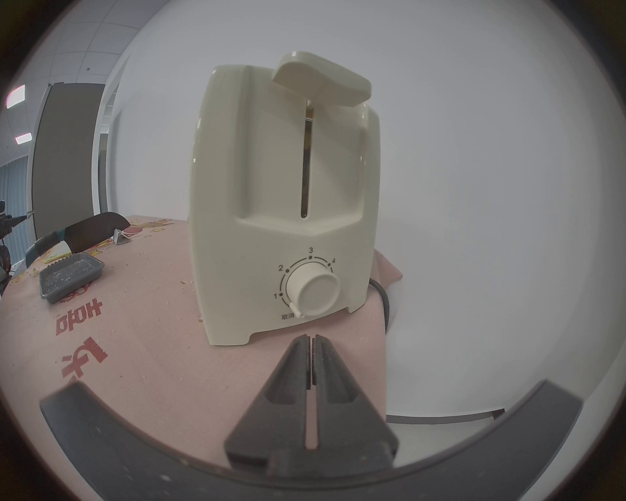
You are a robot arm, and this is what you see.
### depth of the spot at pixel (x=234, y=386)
about 3 in

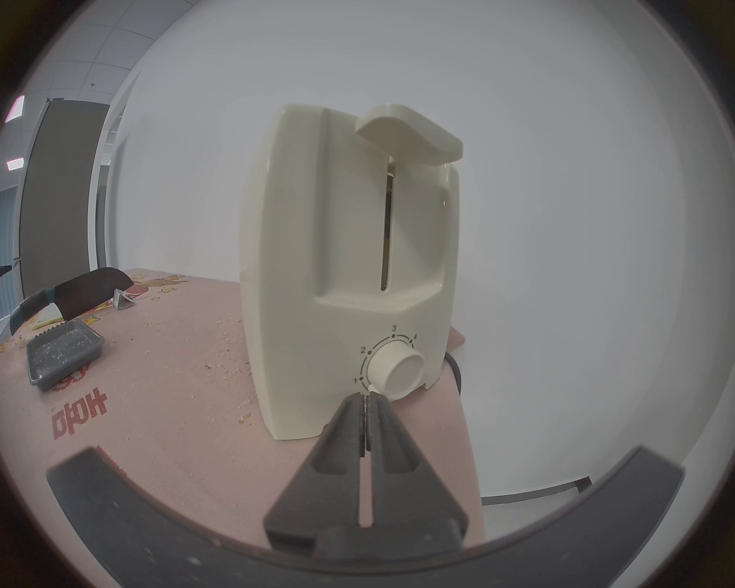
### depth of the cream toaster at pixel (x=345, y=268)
about 3 in

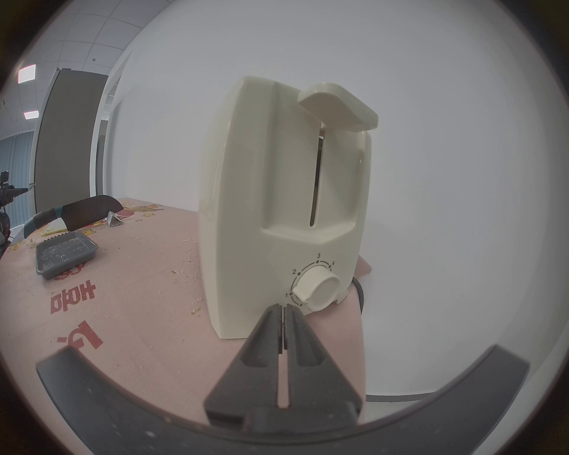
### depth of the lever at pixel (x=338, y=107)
about 2 in

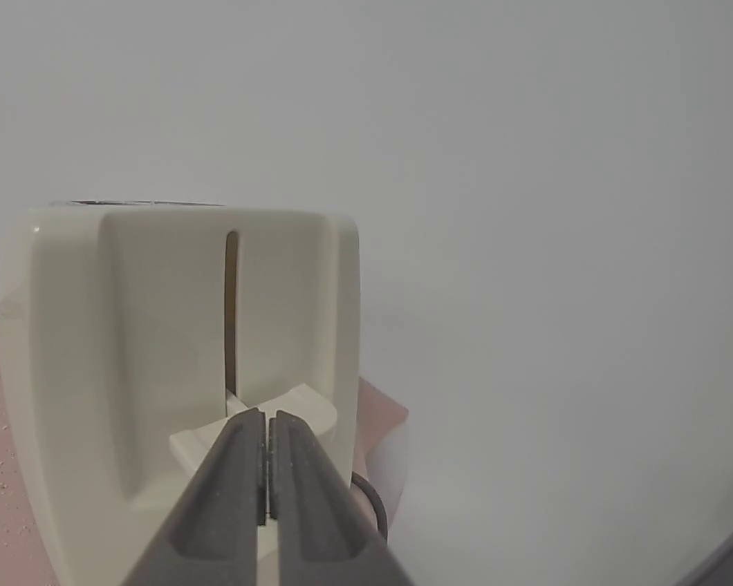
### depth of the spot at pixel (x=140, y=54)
about 11 in

